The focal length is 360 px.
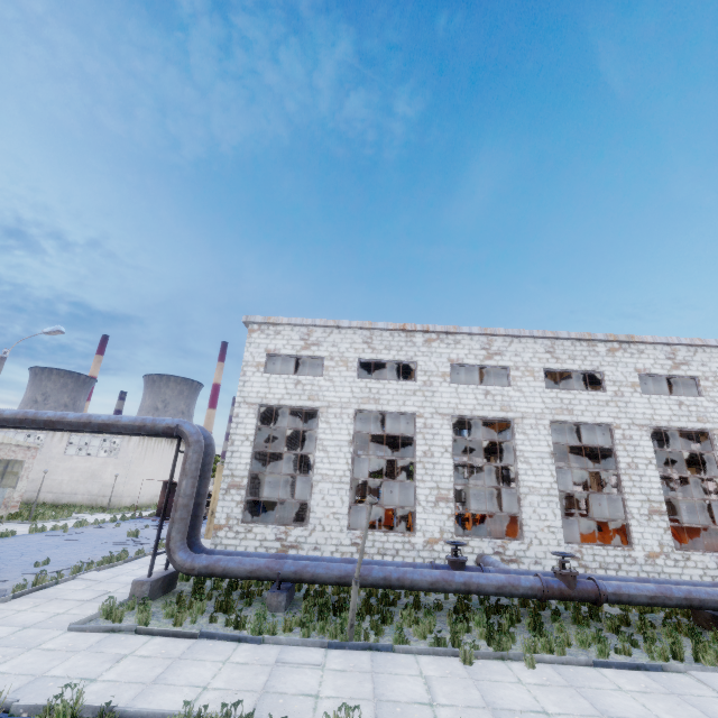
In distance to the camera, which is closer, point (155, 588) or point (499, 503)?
point (155, 588)

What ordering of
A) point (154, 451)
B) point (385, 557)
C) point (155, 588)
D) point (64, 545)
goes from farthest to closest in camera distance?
point (154, 451) > point (64, 545) > point (385, 557) > point (155, 588)

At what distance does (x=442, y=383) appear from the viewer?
1716 cm

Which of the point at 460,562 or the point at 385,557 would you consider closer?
the point at 460,562

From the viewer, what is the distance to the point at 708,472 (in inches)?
2030

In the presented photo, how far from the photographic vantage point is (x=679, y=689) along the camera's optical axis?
24.0ft

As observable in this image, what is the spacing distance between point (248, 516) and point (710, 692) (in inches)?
686

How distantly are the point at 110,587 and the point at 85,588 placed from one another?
2.19 feet

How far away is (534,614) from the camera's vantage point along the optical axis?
10133 mm

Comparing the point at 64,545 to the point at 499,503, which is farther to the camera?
the point at 499,503

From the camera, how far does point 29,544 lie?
1738 cm

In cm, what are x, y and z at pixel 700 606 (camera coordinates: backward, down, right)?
(-1032, 711, 982)

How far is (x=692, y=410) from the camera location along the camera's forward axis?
16703 mm

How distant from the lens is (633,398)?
55.4ft

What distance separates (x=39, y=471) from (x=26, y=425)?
108 ft

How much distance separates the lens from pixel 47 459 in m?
36.5

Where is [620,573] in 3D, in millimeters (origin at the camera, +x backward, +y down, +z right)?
(-14469, 8659, 10558)

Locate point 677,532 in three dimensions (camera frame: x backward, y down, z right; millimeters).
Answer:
(-17641, 8517, 15628)

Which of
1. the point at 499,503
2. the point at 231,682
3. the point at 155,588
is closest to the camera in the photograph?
the point at 231,682

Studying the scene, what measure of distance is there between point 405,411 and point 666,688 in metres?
11.1

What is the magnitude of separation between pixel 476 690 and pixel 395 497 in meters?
25.7

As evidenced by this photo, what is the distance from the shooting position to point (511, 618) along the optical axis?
10.3 meters

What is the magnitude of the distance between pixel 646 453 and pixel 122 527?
31.1m
